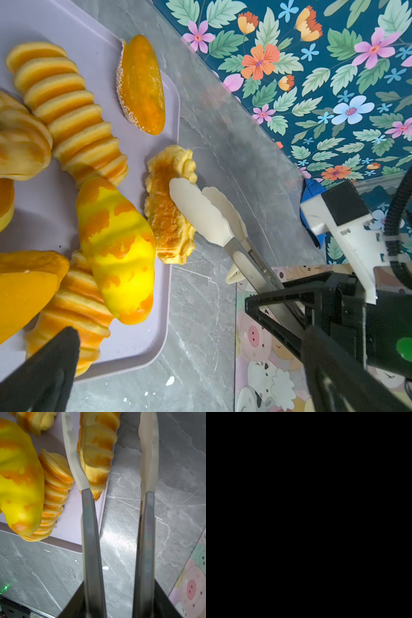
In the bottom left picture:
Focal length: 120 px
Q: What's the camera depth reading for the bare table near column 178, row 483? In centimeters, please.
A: 16.0 cm
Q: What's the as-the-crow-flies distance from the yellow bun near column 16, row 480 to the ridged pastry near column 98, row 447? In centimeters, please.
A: 8.8 cm
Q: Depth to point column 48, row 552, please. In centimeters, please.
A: 26.2 cm
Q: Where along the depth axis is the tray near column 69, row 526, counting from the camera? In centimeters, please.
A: 22.6 cm
